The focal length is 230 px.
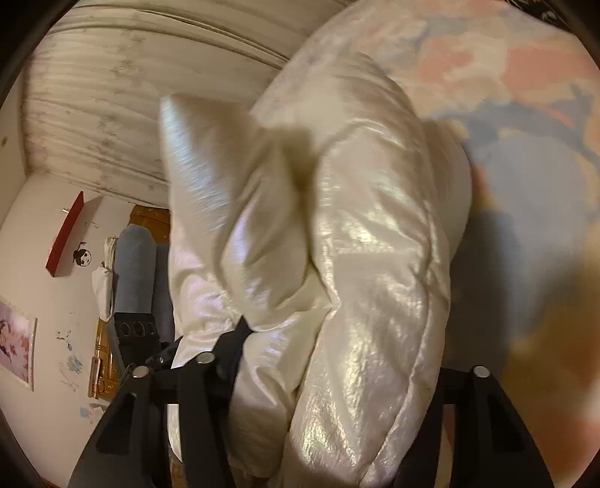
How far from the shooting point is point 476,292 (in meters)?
0.161

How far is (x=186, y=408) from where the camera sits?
0.051 meters

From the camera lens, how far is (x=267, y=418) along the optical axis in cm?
6.2

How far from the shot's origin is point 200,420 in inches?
1.87

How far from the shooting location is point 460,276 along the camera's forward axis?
178mm

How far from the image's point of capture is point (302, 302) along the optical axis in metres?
0.084

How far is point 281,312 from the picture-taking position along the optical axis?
0.275 feet

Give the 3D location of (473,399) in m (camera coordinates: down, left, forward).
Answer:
(0.049, -0.057, 0.050)

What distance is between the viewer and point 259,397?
6.4cm

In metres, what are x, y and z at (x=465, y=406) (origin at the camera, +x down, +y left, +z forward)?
(0.055, -0.057, 0.053)

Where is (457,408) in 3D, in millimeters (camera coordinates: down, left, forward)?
(60, -59, 59)

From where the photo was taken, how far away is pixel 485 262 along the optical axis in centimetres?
16.2
